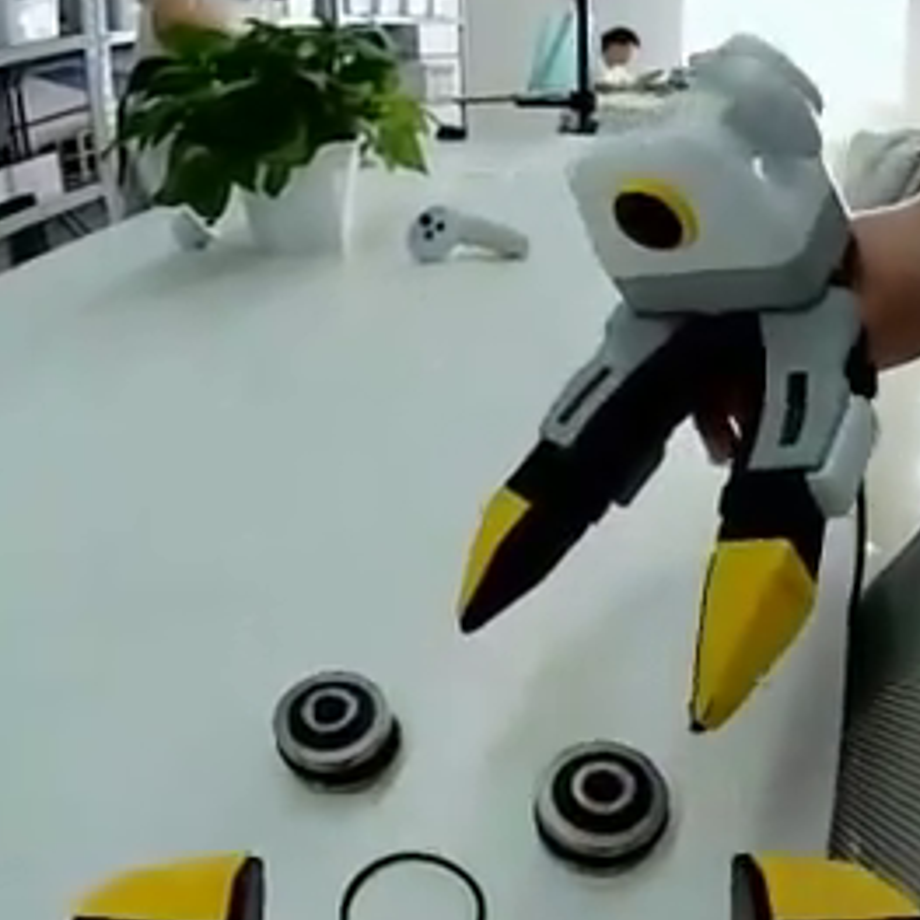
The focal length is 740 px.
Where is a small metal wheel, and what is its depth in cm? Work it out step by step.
Pixel: (603, 795)
Opposite edges: (536, 806), (666, 806)
Size in pixels = 666 - 536 = 130 px
Actual size ~ 4.0 cm
Distance from the camera = focal length * actual size / size in pixels = 740 * 4.0 / 130 = 22.8 cm
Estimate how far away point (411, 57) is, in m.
3.489
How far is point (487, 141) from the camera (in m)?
1.616
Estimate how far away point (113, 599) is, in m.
0.319
